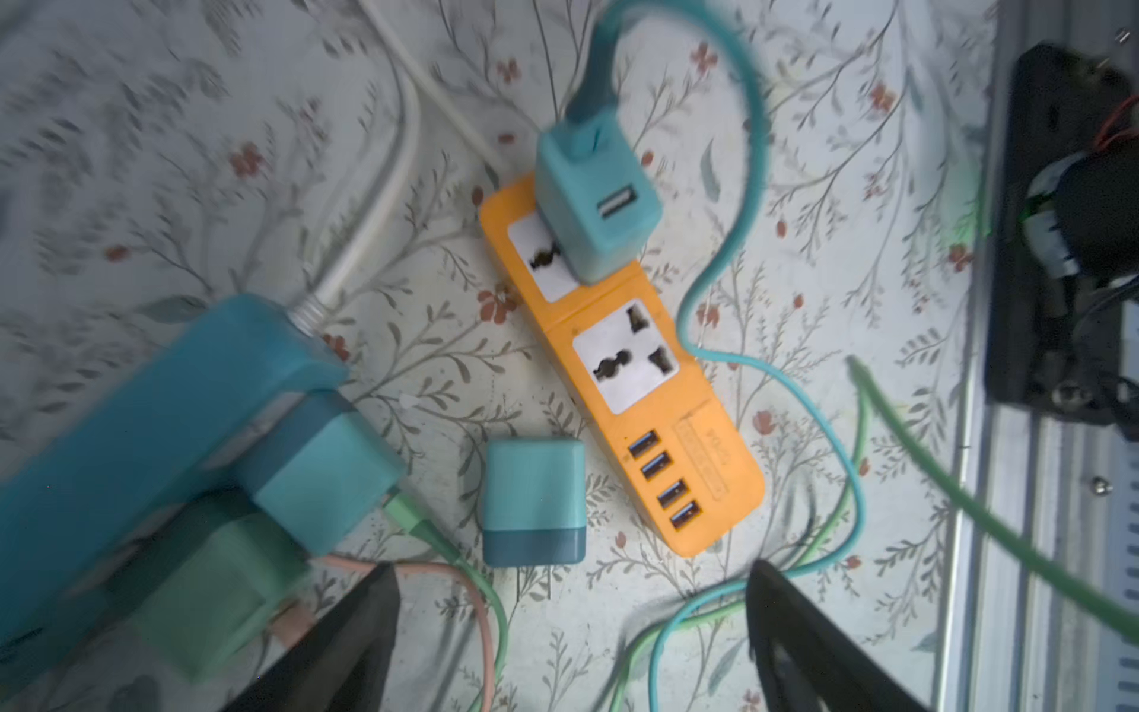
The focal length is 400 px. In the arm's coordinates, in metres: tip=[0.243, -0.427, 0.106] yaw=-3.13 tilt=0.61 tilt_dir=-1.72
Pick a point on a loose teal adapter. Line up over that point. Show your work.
Loose teal adapter: at (532, 499)
Spot straight below the gripper: (552, 515)
Offset right in the image ≈ -0.008 m
Offset up in the image ≈ 0.006 m
Image right, in the arm's axes = (cos(yaw), sin(yaw)) = (cos(-3.13), sin(-3.13)) = (-1.000, -0.012)
Image up, in the arm's axes = (-sin(yaw), cos(yaw)) = (0.012, -1.000)
Move = offset right * image right + offset up * image up = -0.008 * (-1.000, -0.012) + 0.006 * (0.012, -1.000) = (0.008, -0.006) m
Target = tip + move = (0.243, -0.427) + (0.008, -0.006) = (0.251, -0.433) m
Distance to move = sqrt(0.008^2 + (-0.006)^2) = 0.010 m
Already lined up (within 0.02 m)? 0.010 < 0.02, so yes
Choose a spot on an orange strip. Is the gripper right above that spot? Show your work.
Orange strip: at (623, 369)
Spot straight below the gripper: (552, 515)
Offset right in the image ≈ 0.029 m
Offset up in the image ≈ 0.053 m
Image right, in the arm's axes = (cos(yaw), sin(yaw)) = (cos(-3.13), sin(-3.13)) = (-1.000, -0.012)
Image up, in the arm's axes = (-sin(yaw), cos(yaw)) = (0.012, -1.000)
Move = offset right * image right + offset up * image up = 0.029 * (-1.000, -0.012) + 0.053 * (0.012, -1.000) = (-0.028, -0.053) m
Target = tip + move = (0.243, -0.427) + (-0.028, -0.053) = (0.215, -0.480) m
Distance to move = sqrt((-0.028)^2 + (-0.053)^2) = 0.060 m
Lined up (within 0.02 m)? 0.060 >= 0.02, so no
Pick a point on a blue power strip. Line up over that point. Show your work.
Blue power strip: at (153, 401)
Spot straight below the gripper: (552, 515)
Offset right in the image ≈ -0.123 m
Offset up in the image ≈ 0.041 m
Image right, in the arm's axes = (cos(yaw), sin(yaw)) = (cos(-3.13), sin(-3.13)) = (-1.000, -0.012)
Image up, in the arm's axes = (-sin(yaw), cos(yaw)) = (0.012, -1.000)
Move = offset right * image right + offset up * image up = -0.123 * (-1.000, -0.012) + 0.041 * (0.012, -1.000) = (0.123, -0.040) m
Target = tip + move = (0.243, -0.427) + (0.123, -0.040) = (0.366, -0.467) m
Distance to move = sqrt(0.123^2 + (-0.040)^2) = 0.129 m
Already lined up (within 0.02 m)? 0.129 >= 0.02, so no
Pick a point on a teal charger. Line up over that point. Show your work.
Teal charger: at (595, 210)
Spot straight below the gripper: (552, 515)
Offset right in the image ≈ 0.009 m
Offset up in the image ≈ 0.093 m
Image right, in the arm's axes = (cos(yaw), sin(yaw)) = (cos(-3.13), sin(-3.13)) = (-1.000, -0.012)
Image up, in the arm's axes = (-sin(yaw), cos(yaw)) = (0.012, -1.000)
Move = offset right * image right + offset up * image up = 0.009 * (-1.000, -0.012) + 0.093 * (0.012, -1.000) = (-0.008, -0.093) m
Target = tip + move = (0.243, -0.427) + (-0.008, -0.093) = (0.235, -0.520) m
Distance to move = sqrt((-0.008)^2 + (-0.093)^2) = 0.093 m
Already lined up (within 0.02 m)? 0.093 >= 0.02, so no
